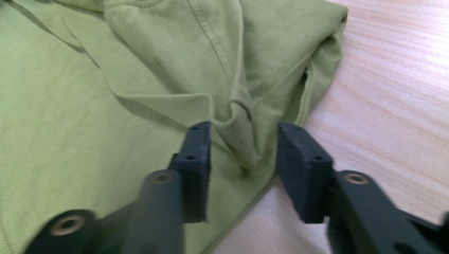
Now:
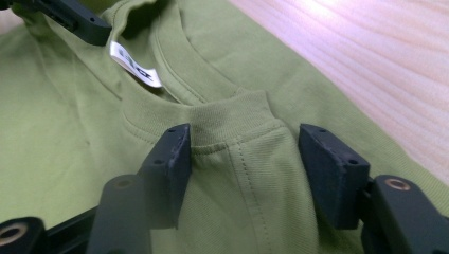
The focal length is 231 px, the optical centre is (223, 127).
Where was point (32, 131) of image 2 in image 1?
[26, 60]
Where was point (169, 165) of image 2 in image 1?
on the gripper
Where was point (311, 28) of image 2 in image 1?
out of view
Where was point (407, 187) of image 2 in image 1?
on the gripper
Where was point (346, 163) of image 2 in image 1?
on the gripper
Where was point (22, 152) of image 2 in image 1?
[21, 74]
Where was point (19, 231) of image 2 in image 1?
on the gripper
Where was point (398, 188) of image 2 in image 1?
on the gripper
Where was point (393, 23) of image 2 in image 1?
out of view
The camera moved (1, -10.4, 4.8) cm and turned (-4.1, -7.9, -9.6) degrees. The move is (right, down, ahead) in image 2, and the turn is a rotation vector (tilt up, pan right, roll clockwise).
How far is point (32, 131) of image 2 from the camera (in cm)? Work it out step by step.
In image 1: (26, 60)
Lens distortion: small
With the camera's turn undone = (26, 60) rotated by (4.1, 7.9, 9.6) degrees = (85, 22)
Parallax in y = 22 - 131 = -109 px
Pixels from centre = 22 - 127 = -105 px
Depth = (focal length * move down - pixels from centre * move ahead) / parallax = (231 * (-10.4) - (-105) * 4.8) / (-109) = (-2402.4 - (-504)) / (-109) = -1898.4 / (-109) = 17.4 cm
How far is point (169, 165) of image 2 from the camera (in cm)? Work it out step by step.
In image 1: it moves with the camera, so can't triangulate
Depth by eye: about 6.9 cm
